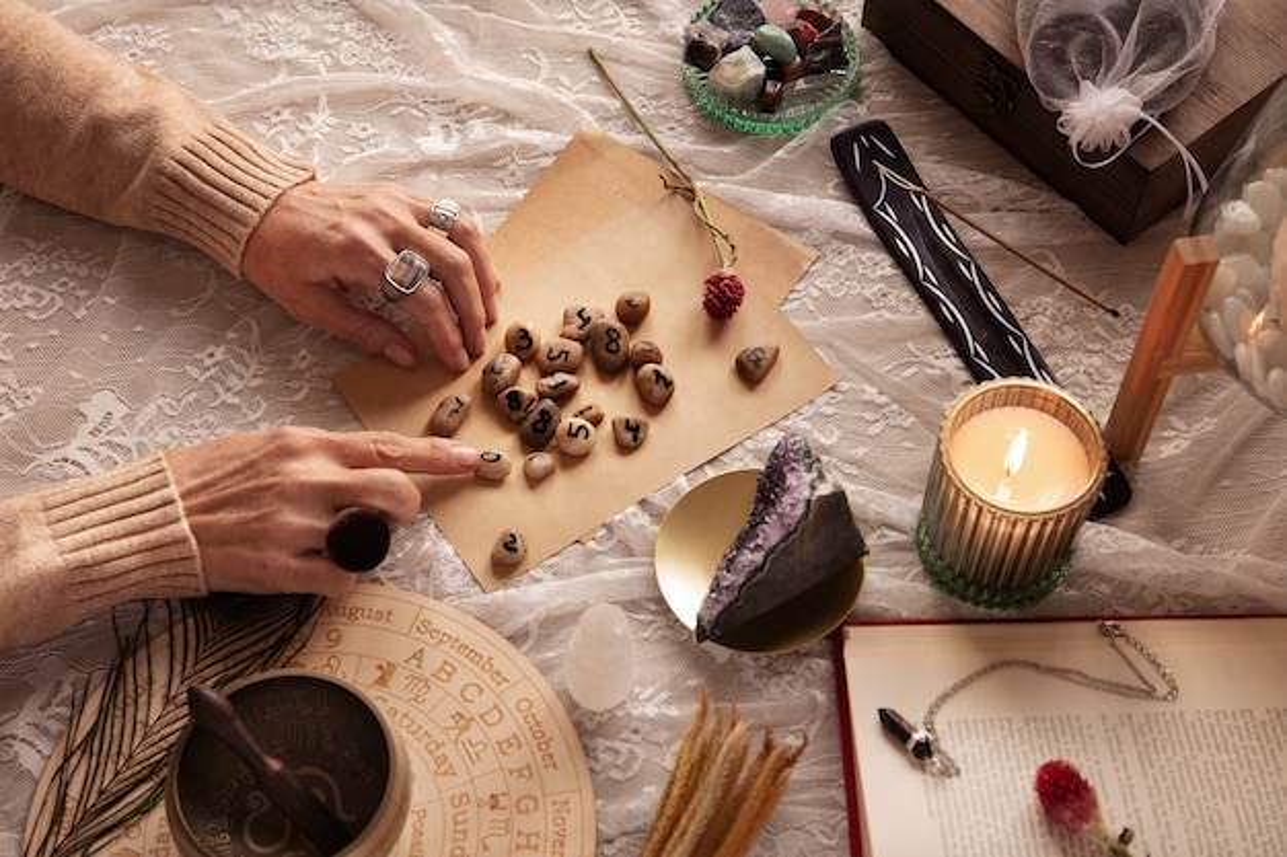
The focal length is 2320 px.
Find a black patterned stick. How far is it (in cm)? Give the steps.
Location: (942, 270)
Opposite edges: (848, 130), (1119, 508)
Size in pixels = sqrt((1119 - 848)^2 + (508 - 130)^2) = 465 px
Actual size: about 26.1 cm
Depth = focal length * actual size / size in pixels = 2320 * 26.1 / 465 = 130.2 cm
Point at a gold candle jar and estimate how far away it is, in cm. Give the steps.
Location: (1010, 492)
Opposite edges: (973, 603), (1043, 383)
Size in pixels = sqrt((1043 - 973)^2 + (603 - 383)^2) = 231 px
Actual size: about 11.5 cm
Depth = focal length * actual size / size in pixels = 2320 * 11.5 / 231 = 115.5 cm
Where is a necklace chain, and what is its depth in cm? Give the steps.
Location: (1061, 675)
Opposite edges: (922, 724), (1158, 658)
Size in pixels = sqrt((1158 - 922)^2 + (724 - 658)^2) = 245 px
Actual size: about 12.1 cm
Depth = focal length * actual size / size in pixels = 2320 * 12.1 / 245 = 114.6 cm
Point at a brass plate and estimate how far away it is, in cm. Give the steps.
Location: (706, 549)
Opposite edges: (667, 514), (827, 634)
Size in pixels = sqrt((827 - 667)^2 + (634 - 514)^2) = 200 px
Actual size: about 10.3 cm
Depth = focal length * actual size / size in pixels = 2320 * 10.3 / 200 = 119.5 cm
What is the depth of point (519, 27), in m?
1.41
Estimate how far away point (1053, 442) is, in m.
1.16
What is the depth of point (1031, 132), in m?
1.32
